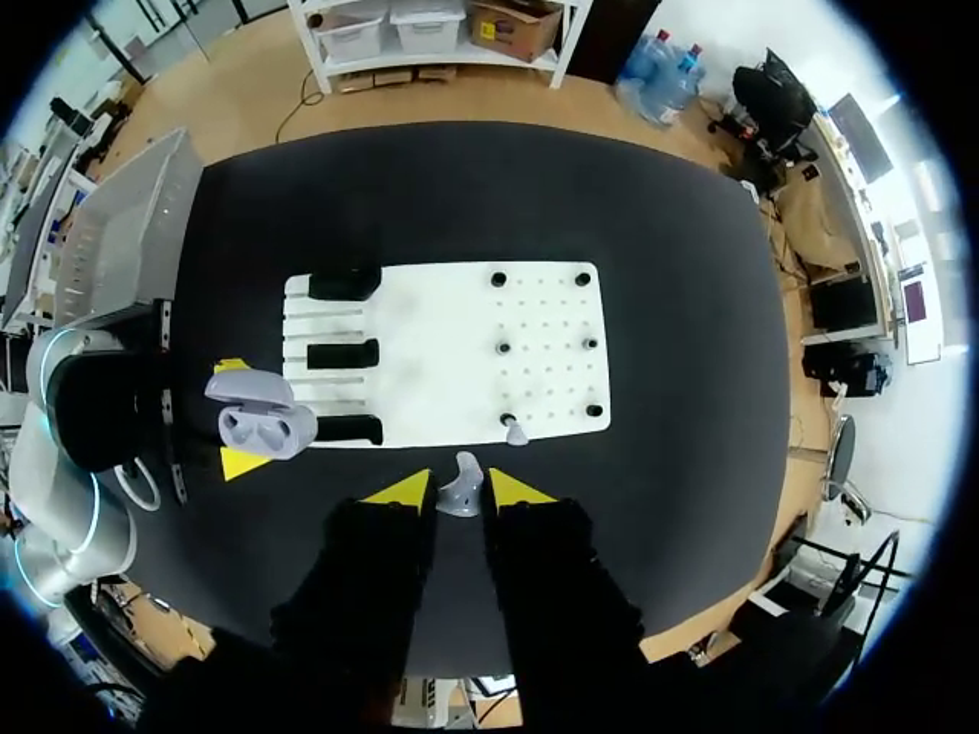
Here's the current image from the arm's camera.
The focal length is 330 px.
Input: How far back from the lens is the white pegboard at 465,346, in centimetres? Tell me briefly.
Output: Depth: 27.2 centimetres.
